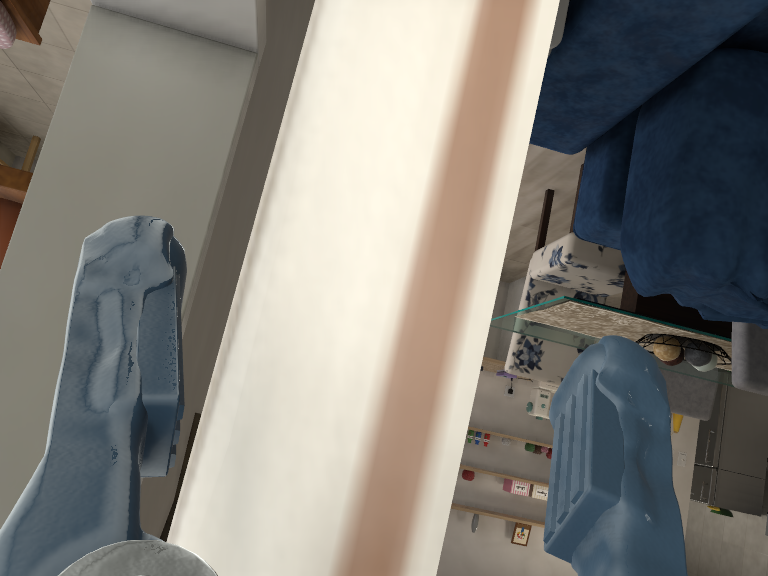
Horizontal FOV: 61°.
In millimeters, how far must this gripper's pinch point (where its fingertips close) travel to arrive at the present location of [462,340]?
22

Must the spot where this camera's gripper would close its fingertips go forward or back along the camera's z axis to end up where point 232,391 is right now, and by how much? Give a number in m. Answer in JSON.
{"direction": "forward", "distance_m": 0.019}

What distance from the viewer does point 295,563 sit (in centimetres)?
12.8

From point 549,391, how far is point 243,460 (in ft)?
16.533

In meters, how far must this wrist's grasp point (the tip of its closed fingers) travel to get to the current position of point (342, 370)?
0.019

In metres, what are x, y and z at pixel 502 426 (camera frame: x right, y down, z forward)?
(0.958, 1.119, 5.220)

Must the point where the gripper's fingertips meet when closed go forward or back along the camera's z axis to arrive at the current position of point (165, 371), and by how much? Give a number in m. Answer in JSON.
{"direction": "back", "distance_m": 0.037}

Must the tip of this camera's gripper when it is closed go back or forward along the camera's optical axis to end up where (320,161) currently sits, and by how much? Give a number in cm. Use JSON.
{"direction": "forward", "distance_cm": 2.5}

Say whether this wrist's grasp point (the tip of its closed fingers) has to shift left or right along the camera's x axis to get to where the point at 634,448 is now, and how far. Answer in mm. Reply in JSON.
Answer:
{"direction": "right", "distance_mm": 40}

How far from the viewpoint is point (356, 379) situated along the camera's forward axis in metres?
0.135

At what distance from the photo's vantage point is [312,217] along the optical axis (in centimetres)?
14.5

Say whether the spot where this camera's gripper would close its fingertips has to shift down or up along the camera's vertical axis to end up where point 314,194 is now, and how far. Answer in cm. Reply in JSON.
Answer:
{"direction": "up", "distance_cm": 2.8}

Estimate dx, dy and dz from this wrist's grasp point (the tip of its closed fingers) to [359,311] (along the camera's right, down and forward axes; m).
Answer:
(-0.005, -0.002, 0.015)

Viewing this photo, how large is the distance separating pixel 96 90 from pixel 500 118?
51.4cm

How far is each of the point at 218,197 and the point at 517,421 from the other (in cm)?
497.6

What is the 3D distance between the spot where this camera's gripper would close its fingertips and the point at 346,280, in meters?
0.021

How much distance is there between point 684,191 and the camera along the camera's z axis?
1120 millimetres

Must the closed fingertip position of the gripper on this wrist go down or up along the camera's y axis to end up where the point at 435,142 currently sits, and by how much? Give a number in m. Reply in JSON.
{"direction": "up", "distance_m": 0.039}

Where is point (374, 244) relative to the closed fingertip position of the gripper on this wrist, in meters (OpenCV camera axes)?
(-0.002, -0.016, 0.018)

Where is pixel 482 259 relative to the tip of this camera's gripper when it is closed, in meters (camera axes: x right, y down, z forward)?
(0.022, -0.013, 0.017)
